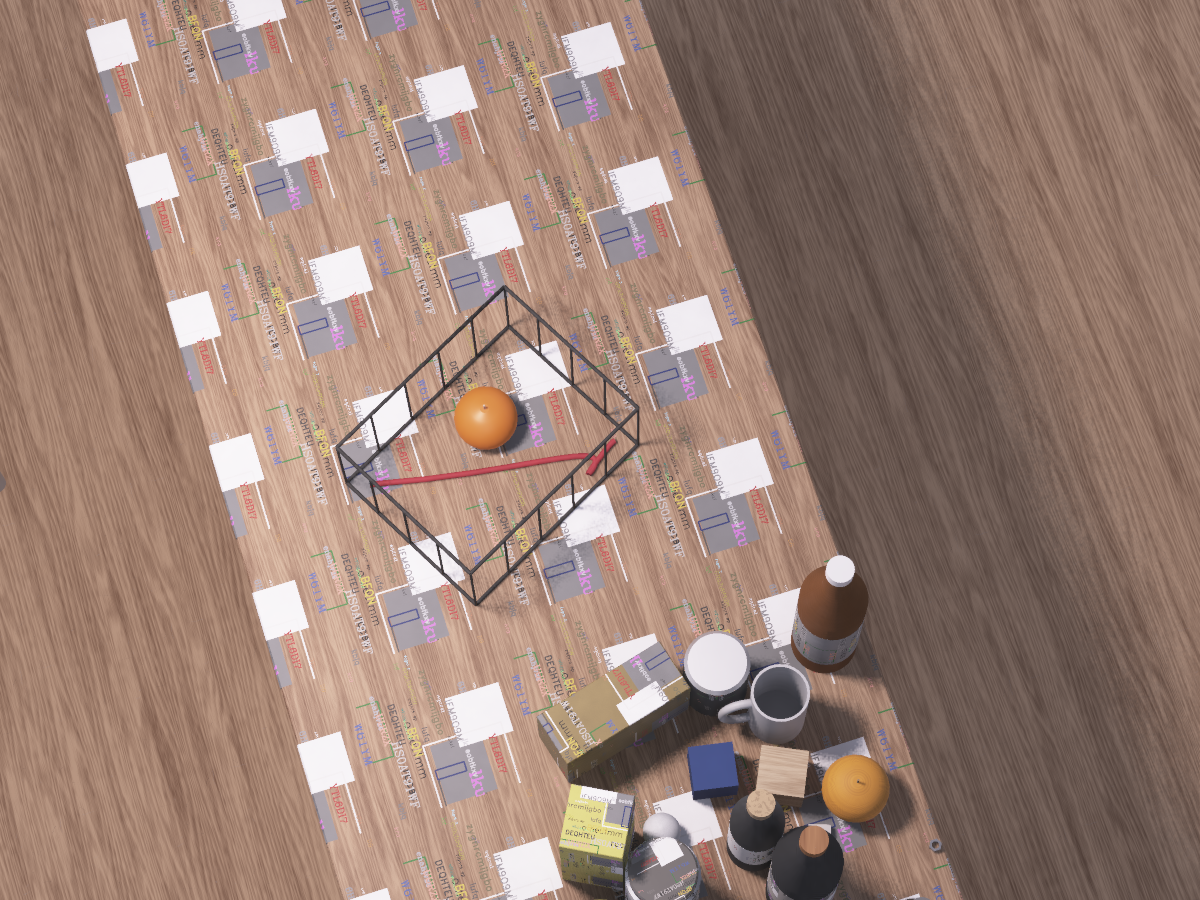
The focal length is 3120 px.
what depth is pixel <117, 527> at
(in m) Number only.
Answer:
4.53
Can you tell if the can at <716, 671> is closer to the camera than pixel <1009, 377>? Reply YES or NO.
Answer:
YES
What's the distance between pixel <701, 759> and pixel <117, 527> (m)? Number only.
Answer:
1.34
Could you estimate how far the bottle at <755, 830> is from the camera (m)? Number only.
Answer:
3.34
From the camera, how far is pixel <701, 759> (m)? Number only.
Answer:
3.49
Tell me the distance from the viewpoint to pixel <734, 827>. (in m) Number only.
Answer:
3.37
